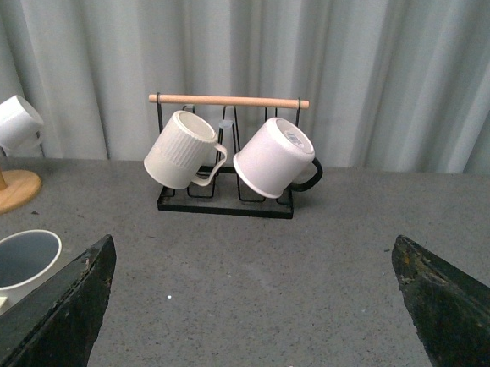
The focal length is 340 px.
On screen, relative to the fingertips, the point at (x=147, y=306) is lower.
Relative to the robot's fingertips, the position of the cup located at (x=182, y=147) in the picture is higher.
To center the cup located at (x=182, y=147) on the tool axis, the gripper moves 6 centimetres left and 15 centimetres down.
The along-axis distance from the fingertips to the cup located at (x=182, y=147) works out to 36 centimetres.
